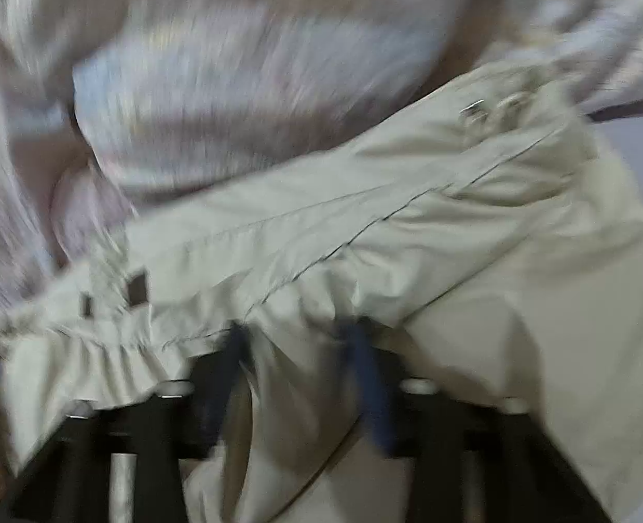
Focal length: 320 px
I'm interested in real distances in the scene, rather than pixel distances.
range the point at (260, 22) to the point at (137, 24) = 8 cm
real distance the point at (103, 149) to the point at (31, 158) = 9 cm
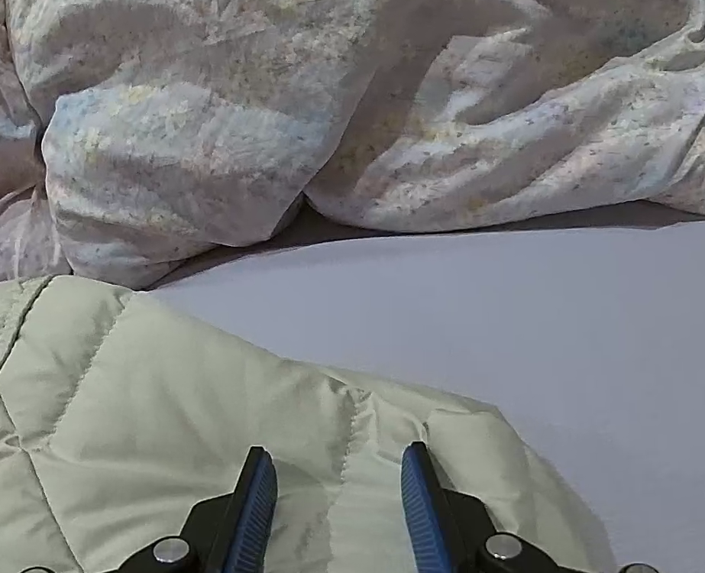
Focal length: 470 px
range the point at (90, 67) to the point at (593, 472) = 43 cm
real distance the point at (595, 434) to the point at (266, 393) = 18 cm
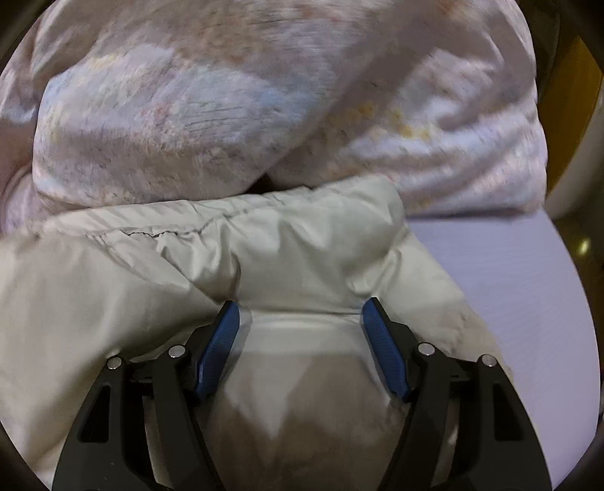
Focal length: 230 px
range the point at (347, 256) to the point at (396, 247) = 3 cm
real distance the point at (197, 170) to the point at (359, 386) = 15 cm
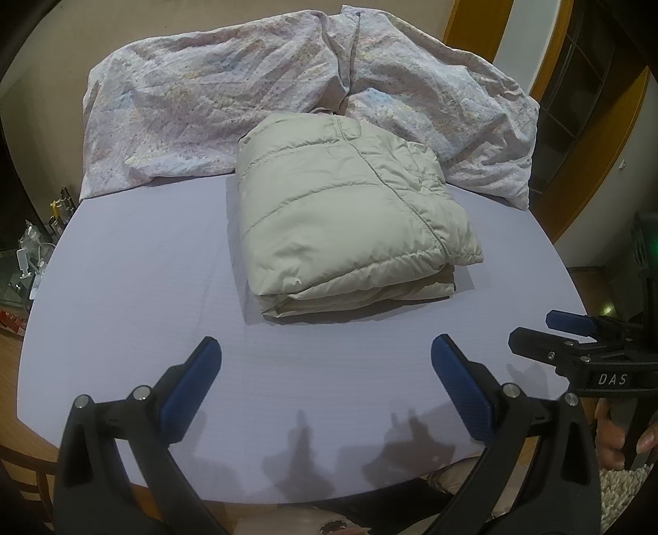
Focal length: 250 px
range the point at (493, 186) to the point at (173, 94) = 74 cm
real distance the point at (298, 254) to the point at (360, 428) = 19 cm
